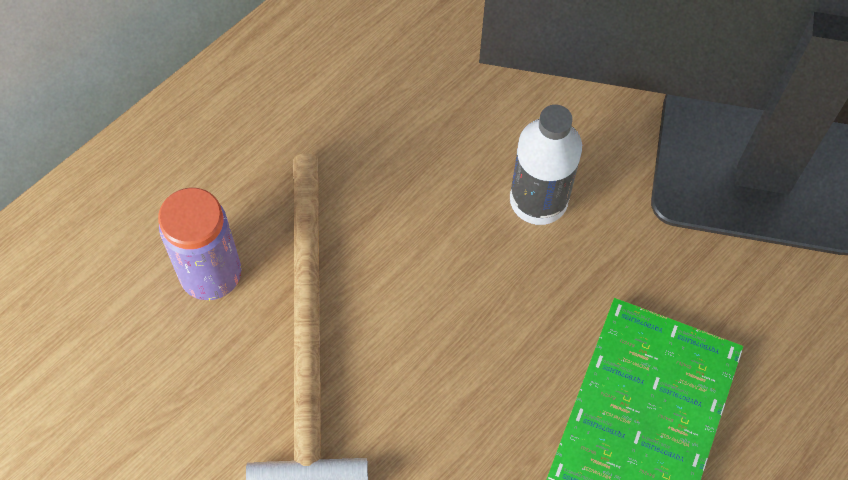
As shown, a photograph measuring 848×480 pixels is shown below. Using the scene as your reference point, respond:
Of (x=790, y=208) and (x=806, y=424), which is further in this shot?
(x=790, y=208)

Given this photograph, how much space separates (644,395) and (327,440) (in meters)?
0.303

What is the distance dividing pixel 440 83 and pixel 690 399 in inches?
16.80

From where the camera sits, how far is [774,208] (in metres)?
1.280

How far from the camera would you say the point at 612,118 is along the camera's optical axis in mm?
1334

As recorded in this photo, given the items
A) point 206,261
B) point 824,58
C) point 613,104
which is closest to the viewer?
point 824,58

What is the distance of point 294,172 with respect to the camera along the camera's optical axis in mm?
1281

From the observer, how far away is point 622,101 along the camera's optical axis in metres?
1.343

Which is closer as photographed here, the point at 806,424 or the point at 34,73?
the point at 806,424

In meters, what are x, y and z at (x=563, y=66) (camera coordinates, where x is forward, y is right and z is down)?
(1.202, 0.133, -0.166)

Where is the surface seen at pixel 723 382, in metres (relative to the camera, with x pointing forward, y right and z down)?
(1.199, 0.286, 0.136)

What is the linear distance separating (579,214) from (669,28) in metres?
0.241

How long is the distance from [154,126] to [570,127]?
453mm

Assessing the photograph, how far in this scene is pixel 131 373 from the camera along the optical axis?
1208 millimetres

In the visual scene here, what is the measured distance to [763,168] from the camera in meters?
1.250

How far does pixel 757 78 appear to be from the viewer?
1160 mm

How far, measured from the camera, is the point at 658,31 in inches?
44.25
